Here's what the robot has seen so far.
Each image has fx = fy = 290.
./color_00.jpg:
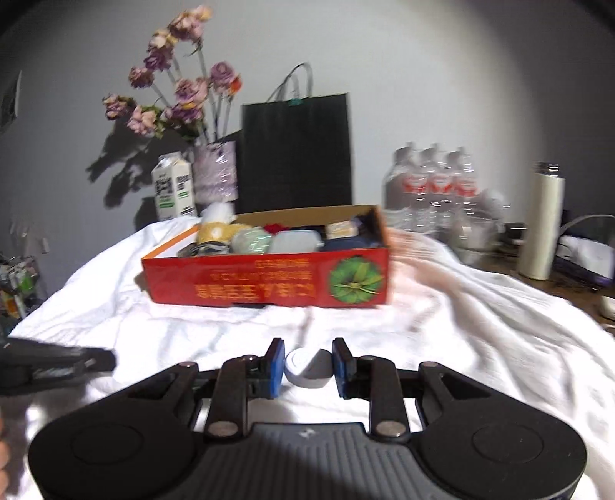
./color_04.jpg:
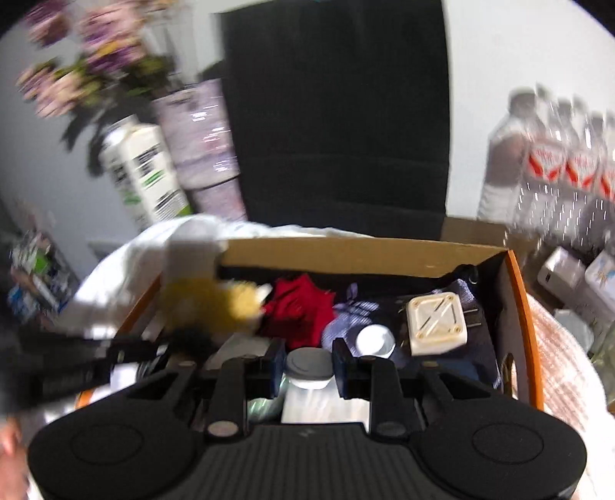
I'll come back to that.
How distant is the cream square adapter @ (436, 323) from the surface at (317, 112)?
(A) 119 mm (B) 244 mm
B
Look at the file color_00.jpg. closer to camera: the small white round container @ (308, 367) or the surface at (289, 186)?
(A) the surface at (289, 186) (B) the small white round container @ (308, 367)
B
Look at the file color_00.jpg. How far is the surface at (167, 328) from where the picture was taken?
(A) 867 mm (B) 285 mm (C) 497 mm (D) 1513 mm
B
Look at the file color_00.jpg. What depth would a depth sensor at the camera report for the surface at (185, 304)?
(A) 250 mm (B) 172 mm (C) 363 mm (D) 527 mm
C
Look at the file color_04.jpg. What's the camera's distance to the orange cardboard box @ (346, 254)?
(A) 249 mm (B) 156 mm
A
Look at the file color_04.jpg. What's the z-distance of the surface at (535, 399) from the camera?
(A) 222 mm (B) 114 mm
B
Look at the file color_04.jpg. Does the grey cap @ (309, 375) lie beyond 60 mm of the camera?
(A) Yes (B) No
A
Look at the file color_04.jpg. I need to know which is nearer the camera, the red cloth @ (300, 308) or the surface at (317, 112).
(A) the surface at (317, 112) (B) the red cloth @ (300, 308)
B
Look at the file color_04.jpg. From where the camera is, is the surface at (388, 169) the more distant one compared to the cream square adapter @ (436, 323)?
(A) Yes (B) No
A
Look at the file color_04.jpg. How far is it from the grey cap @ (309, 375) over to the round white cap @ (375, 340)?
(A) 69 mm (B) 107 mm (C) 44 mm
B
